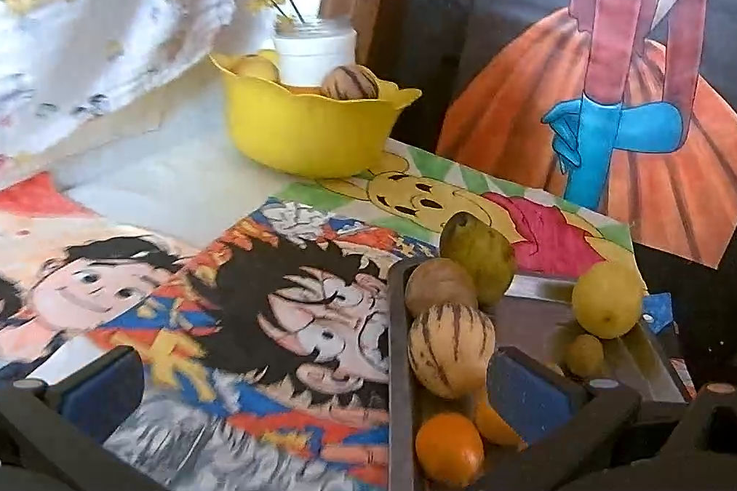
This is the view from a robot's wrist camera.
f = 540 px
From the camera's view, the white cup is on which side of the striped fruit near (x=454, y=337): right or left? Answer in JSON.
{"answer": "left"}
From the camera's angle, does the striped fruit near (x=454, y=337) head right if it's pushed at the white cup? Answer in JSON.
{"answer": "no"}
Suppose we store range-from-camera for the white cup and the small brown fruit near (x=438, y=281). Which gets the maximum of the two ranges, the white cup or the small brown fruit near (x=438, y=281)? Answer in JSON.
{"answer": "the white cup"}
